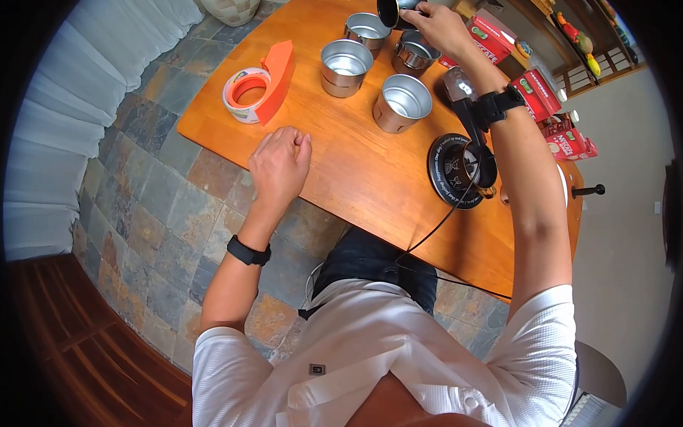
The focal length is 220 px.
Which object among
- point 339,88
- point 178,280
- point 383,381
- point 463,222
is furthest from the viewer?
point 178,280

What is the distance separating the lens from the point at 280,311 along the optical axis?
1072 mm

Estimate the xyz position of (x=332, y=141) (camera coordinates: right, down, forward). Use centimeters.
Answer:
(-1.4, -11.9, 35.4)

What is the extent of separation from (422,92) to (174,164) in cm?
135.3

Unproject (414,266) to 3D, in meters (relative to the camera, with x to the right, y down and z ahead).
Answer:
(0.194, 0.142, 0.557)

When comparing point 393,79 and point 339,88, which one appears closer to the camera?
point 393,79

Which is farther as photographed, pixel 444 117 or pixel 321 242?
pixel 321 242

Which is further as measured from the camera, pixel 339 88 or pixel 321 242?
pixel 321 242

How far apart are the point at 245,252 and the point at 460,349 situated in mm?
337

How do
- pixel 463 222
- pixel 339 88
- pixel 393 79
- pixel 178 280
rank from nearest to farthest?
1. pixel 393 79
2. pixel 339 88
3. pixel 463 222
4. pixel 178 280

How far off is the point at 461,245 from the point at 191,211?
4.131 ft

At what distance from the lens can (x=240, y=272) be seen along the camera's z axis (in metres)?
0.290

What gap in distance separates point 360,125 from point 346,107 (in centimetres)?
4.1

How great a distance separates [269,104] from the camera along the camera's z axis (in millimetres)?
342

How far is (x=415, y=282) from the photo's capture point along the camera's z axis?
0.547m

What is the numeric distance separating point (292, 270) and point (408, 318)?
81.2 cm

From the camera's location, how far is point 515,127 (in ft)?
0.563

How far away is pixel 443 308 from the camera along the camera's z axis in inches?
46.47

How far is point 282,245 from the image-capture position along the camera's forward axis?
3.528ft

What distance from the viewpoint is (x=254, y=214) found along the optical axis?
31.2 cm

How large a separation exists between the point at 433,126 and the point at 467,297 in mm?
1309

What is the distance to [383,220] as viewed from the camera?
360 millimetres

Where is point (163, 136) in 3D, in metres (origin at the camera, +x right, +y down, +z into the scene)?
(-1.166, -0.503, 1.028)
